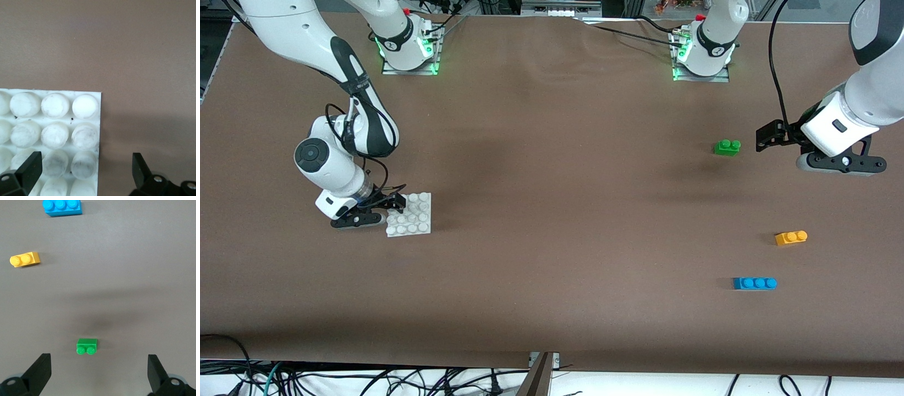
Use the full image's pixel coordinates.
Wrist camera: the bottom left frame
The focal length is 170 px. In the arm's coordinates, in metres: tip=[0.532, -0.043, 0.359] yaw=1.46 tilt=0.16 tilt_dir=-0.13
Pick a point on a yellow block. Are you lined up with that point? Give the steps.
Yellow block: pixel (25, 259)
Spot straight below the gripper: (107, 286)
Gap right in the picture: about -0.225 m
Gap up in the picture: about 0.090 m
Picture right, in the arm's axes = (cos(yaw), sin(yaw)) = (cos(1.46), sin(1.46)) = (0.111, 0.994)
Picture up, in the arm's axes = (-sin(yaw), cos(yaw)) = (-0.994, 0.111)
Move = gap right * picture right + gap up * picture up = -0.225 * (0.111, 0.994) + 0.090 * (-0.994, 0.111) = (-0.114, -0.214) m
Goal = tip + move = (0.532, -0.043) + (-0.114, -0.214) = (0.418, -0.257) m
Distance to move = sqrt((-0.114)^2 + (-0.214)^2) = 0.242 m
Lined up (within 0.02 m)? 0.242 >= 0.02, so no
